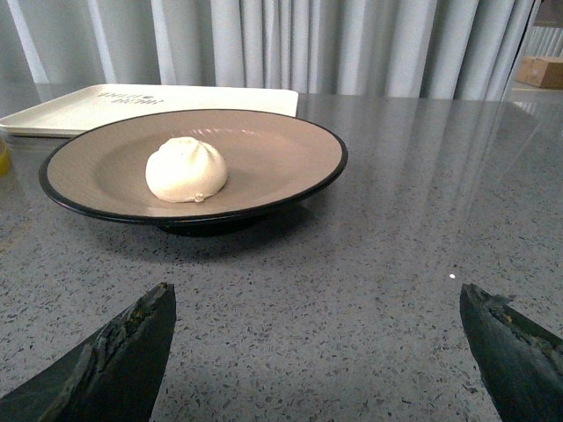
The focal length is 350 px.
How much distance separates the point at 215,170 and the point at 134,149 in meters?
0.109

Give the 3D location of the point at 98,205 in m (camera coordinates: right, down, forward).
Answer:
(-0.105, -0.006, 0.200)

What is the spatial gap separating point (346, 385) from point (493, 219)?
20.5 cm

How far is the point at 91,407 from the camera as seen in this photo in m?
0.063

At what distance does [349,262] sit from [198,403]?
0.126 metres

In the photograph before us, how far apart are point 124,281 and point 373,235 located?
173 millimetres

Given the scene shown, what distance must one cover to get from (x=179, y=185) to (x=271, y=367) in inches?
5.27

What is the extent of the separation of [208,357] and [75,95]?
60.4cm

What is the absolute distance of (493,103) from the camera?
2.133 ft

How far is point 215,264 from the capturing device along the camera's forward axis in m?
0.228

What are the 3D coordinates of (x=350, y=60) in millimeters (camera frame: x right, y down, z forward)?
(131, -297, 667)

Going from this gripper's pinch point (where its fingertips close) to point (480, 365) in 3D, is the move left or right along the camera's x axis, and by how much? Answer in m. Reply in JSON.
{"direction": "right", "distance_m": 0.044}

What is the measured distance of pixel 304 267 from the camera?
22.7cm

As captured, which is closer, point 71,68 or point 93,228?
point 93,228

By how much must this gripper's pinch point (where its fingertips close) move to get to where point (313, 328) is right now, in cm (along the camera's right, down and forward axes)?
(0.9, 3.7, 8.3)

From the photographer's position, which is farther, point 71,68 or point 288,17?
point 71,68

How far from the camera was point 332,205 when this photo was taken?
0.300 meters

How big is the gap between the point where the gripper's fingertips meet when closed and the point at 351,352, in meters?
0.087

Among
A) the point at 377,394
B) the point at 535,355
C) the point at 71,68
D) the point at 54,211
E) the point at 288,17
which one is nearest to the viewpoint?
the point at 535,355

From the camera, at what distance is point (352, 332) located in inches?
7.11

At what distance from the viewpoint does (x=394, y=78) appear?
0.687 m

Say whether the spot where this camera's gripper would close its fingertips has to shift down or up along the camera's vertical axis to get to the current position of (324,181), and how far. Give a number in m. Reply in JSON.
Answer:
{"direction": "up", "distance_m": 0.044}

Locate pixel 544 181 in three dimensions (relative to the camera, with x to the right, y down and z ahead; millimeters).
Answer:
(264, -34, 349)

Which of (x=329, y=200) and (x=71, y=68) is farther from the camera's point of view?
(x=71, y=68)

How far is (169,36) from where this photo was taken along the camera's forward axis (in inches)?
25.46

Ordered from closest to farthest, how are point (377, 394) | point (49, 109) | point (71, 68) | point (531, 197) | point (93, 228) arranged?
point (377, 394), point (93, 228), point (531, 197), point (49, 109), point (71, 68)

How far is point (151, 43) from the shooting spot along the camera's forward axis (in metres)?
0.697
